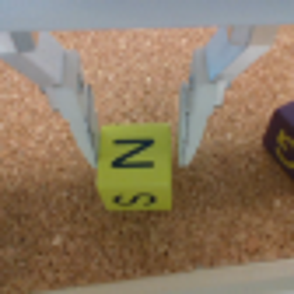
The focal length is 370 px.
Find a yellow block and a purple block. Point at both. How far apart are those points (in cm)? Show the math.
Yellow block: at (138, 169), depth ≈ 17.2 cm
Purple block: at (281, 134), depth ≈ 18.9 cm
Offset across the image ≈ 7.5 cm
Depth offset = 18.9 - 17.2 = 1.7 cm
Total distance = sqrt(offset across the image^2 + depth offset^2) = sqrt(7.5^2 + 1.7^2) = 7.7 cm
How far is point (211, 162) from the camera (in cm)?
20.9
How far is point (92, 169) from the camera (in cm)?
21.2
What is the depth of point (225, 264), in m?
0.181
